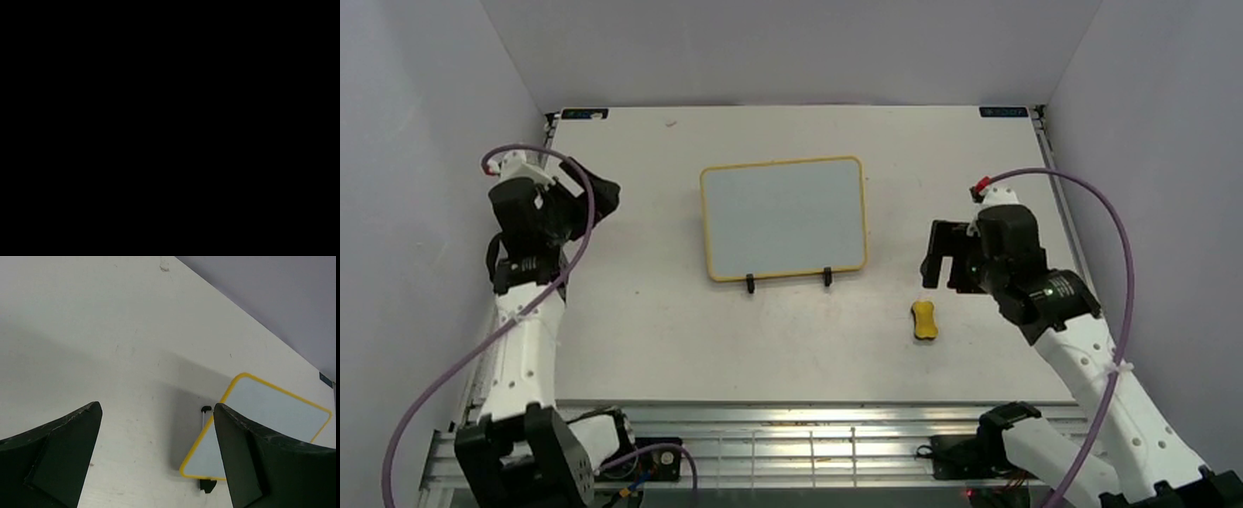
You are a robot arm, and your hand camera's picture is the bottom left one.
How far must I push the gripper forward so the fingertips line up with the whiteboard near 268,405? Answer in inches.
4.6 inches or so.

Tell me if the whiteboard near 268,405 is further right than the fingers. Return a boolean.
True

